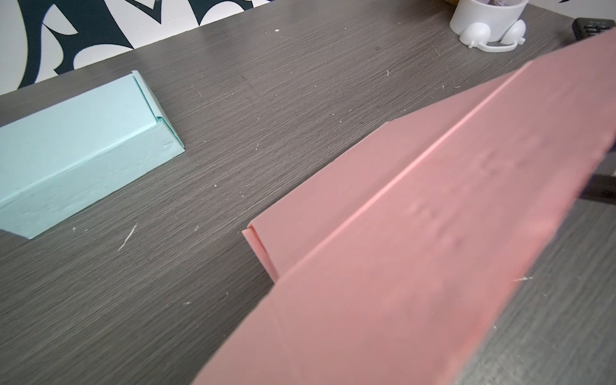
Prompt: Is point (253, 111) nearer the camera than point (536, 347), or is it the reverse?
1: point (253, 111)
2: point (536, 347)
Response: 2

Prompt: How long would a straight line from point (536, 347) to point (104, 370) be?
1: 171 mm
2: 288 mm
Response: 2

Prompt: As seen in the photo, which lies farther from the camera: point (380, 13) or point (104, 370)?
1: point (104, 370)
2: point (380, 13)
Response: 2

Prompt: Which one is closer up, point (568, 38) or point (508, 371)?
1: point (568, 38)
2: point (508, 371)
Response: 2

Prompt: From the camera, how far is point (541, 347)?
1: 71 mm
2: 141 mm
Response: 2

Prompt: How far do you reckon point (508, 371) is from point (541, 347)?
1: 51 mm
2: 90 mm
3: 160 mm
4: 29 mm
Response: 4

